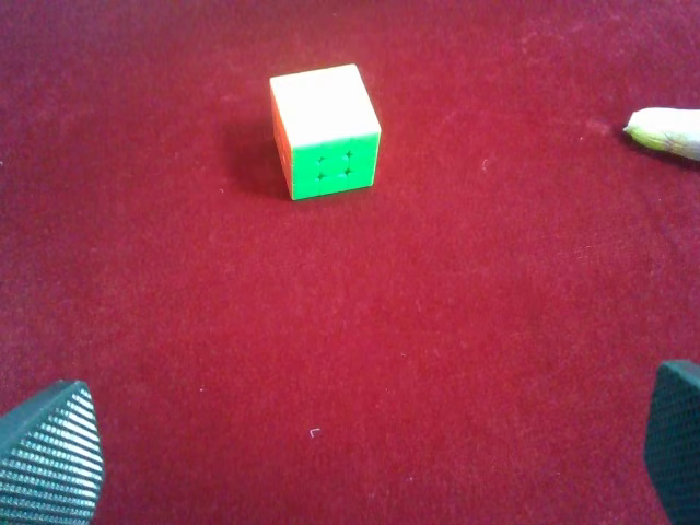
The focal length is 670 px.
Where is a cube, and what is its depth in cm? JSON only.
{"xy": [326, 130], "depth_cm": 39.3}
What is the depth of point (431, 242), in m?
0.427
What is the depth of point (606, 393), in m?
0.383
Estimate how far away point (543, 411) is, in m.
0.375
